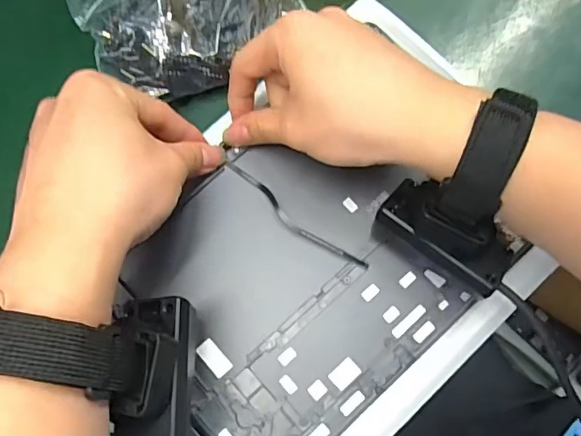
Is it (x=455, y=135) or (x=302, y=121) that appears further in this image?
(x=302, y=121)

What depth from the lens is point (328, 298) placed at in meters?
0.29

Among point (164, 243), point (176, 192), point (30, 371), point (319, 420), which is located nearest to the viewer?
point (30, 371)

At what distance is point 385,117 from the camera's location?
0.761ft

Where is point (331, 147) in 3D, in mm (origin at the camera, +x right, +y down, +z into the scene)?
(20, -35, 251)

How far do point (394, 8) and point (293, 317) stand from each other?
0.21m

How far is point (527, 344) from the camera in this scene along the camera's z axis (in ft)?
2.55

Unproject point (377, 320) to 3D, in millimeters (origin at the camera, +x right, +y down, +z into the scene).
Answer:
(49, 58, 289)

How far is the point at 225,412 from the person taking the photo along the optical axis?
28.1 cm

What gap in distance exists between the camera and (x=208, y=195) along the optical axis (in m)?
0.31

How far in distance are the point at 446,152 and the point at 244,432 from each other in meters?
0.18

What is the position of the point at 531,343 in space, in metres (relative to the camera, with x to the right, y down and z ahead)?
(0.367, 0.192, 0.775)

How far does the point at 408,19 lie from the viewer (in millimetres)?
333

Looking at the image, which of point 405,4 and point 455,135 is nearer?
point 455,135

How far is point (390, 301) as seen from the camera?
0.953 ft

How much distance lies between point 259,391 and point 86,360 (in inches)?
4.74

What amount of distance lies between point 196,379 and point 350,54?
187mm

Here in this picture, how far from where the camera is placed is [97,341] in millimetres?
191

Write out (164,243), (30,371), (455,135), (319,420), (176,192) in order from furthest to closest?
(164,243) > (319,420) > (176,192) > (455,135) > (30,371)

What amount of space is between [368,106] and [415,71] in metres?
0.03

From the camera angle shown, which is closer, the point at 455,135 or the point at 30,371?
the point at 30,371

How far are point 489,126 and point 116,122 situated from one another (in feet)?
0.53

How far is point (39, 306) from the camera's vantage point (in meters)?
0.18
